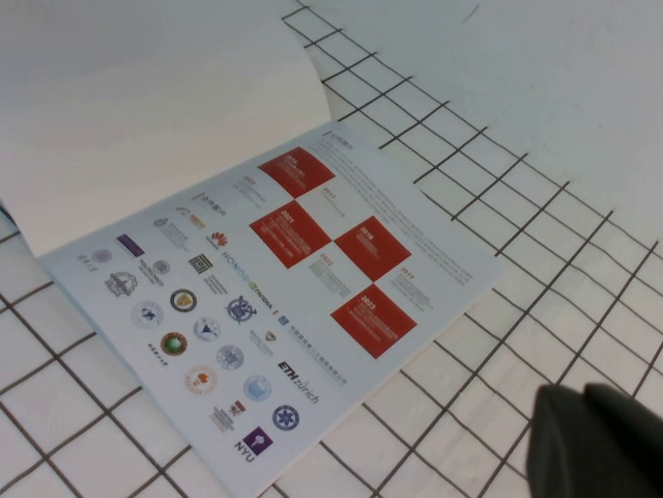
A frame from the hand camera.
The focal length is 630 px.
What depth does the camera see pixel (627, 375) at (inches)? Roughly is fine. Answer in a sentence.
In camera coordinates, pixel (627, 375) has a depth of 19 inches.
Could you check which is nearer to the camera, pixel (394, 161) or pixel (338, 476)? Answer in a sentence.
Of pixel (338, 476) and pixel (394, 161), the one nearer the lens is pixel (338, 476).
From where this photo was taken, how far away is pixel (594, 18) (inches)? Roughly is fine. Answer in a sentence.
The depth of pixel (594, 18) is 20 inches.
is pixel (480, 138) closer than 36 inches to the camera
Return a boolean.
True
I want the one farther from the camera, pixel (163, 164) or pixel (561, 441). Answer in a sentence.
Of pixel (163, 164) and pixel (561, 441), the one farther from the camera is pixel (163, 164).
